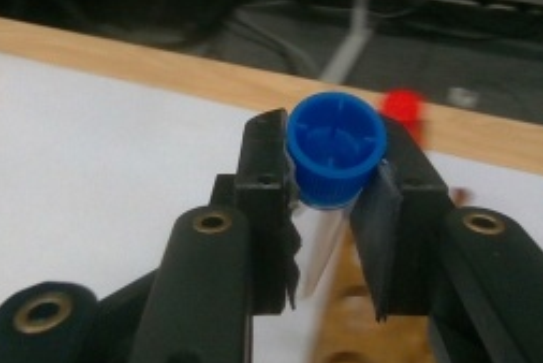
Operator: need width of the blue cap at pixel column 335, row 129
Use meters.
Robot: 0.018 m
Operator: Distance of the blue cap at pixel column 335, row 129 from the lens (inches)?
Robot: 3.9 in
